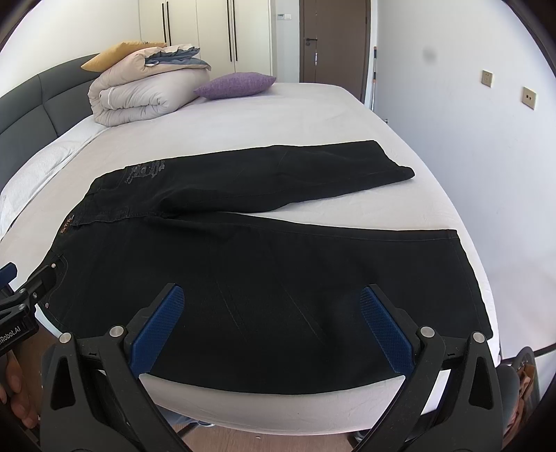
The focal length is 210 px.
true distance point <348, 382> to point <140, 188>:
51.4 centimetres
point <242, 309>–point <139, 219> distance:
25.0 centimetres
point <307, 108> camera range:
76.8 centimetres
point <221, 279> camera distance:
25.5 centimetres
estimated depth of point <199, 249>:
28.6 centimetres
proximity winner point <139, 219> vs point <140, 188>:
Point <139, 219>
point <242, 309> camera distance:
22.7 centimetres
